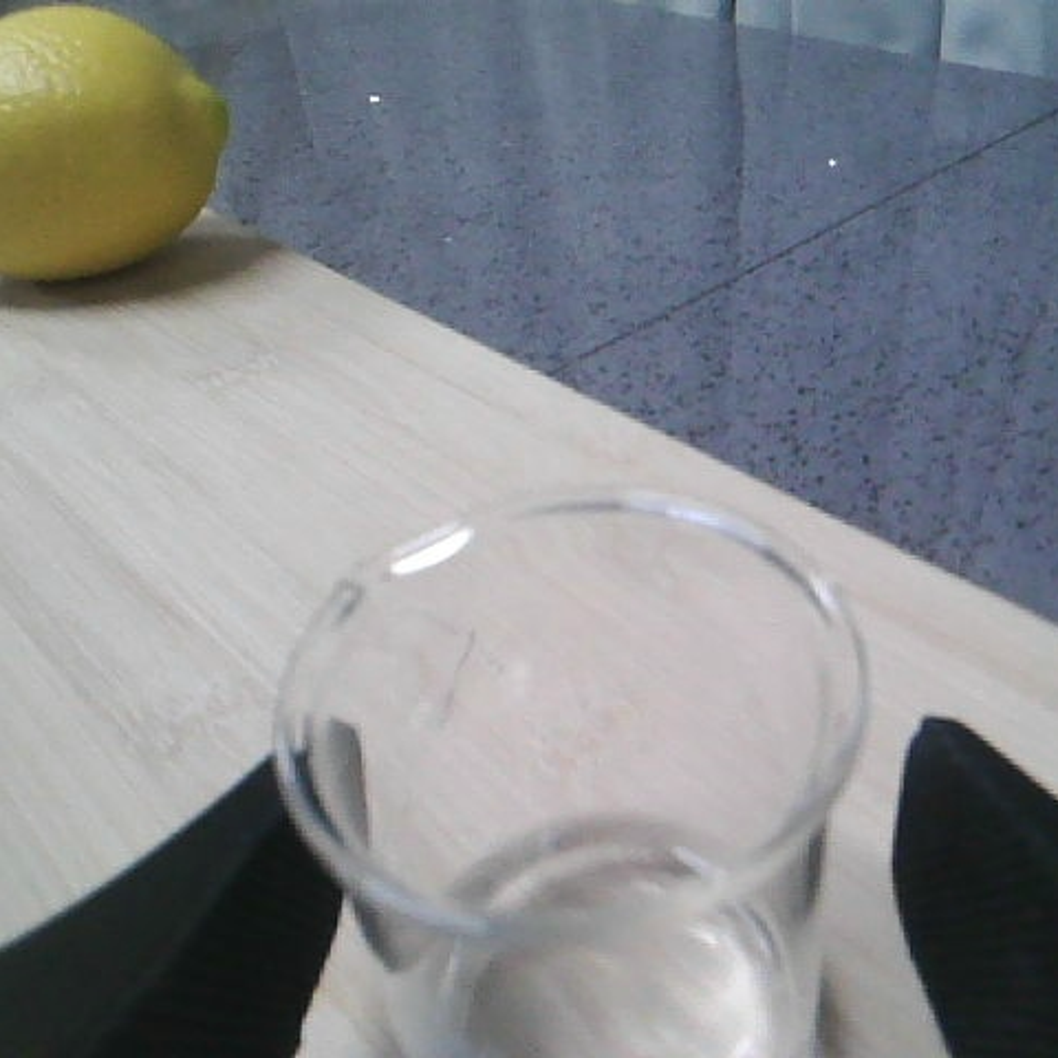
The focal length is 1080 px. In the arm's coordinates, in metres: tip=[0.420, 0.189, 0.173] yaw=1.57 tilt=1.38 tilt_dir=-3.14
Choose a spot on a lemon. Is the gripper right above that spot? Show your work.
Lemon: pixel (73, 133)
Going straight down, the gripper lands at: (652, 925)
Gap right in the image ≈ -0.132 m
Gap up in the image ≈ 0.190 m
Image right, in the arm's axes = (cos(yaw), sin(yaw)) = (cos(1.57), sin(1.57)) = (0.001, 1.000)
Image up, in the arm's axes = (-sin(yaw), cos(yaw)) = (-1.000, 0.001)
Move = gap right × image right + gap up × image up = -0.132 × (0.001, 1.000) + 0.190 × (-1.000, 0.001) = (-0.190, -0.132) m
Goal = tip + move = (0.420, 0.189) + (-0.190, -0.132) = (0.230, 0.057) m
Distance to move = √((-0.190)² + (-0.132)²) = 0.231 m
Lined up (within 0.02 m)? 0.231 ≥ 0.02, so no
